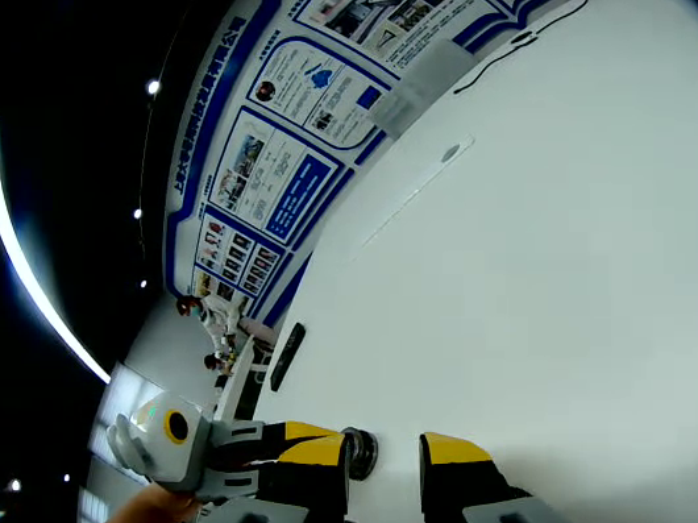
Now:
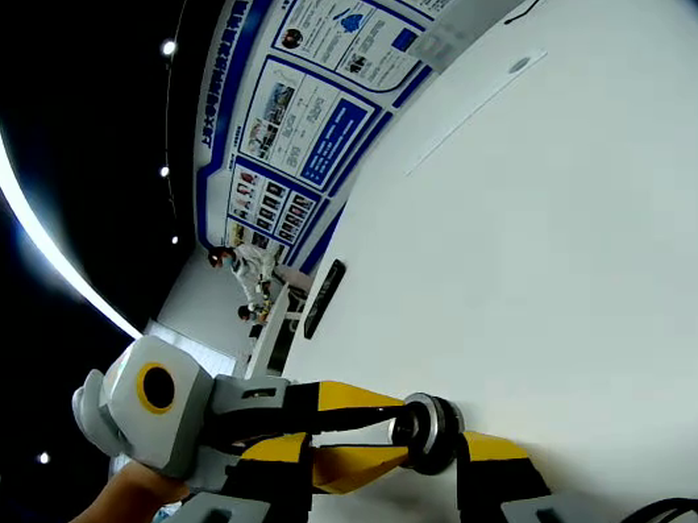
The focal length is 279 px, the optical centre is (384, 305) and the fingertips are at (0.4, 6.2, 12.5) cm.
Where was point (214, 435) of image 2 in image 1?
[212, 461]
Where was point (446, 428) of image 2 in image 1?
[368, 447]
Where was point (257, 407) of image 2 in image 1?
[244, 440]
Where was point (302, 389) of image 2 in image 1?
[274, 427]
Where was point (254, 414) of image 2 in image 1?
[243, 445]
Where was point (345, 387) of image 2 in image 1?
[303, 425]
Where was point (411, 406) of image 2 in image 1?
[347, 434]
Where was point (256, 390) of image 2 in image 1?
[241, 429]
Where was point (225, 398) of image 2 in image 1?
[220, 435]
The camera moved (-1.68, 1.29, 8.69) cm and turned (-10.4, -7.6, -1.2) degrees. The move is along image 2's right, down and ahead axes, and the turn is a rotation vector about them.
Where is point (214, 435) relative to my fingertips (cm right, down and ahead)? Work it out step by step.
Same point in image 1: (212, 461)
Lens distortion: too large to triangulate
Depth ≈ 13.7 cm
Right of the camera ≈ -10.7 cm
Down from the camera ≈ 8.1 cm
Offset = (right, down, depth) - fingertips = (-10.7, 8.1, 13.7) - (0.4, 6.2, 12.5) = (-11.1, 1.9, 1.2) cm
If I closed now, would that point be between the fingertips? no
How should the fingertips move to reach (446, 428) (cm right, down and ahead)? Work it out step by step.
Same point in image 1: (368, 447)
Lens distortion: too large to triangulate
Depth ≈ 12.2 cm
Right of the camera ≈ 2.9 cm
Down from the camera ≈ 5.9 cm
Offset = (right, down, depth) - fingertips = (2.9, 5.9, 12.2) - (0.4, 6.2, 12.5) = (2.5, -0.3, -0.3) cm
If I closed now, would that point be between the fingertips? maybe
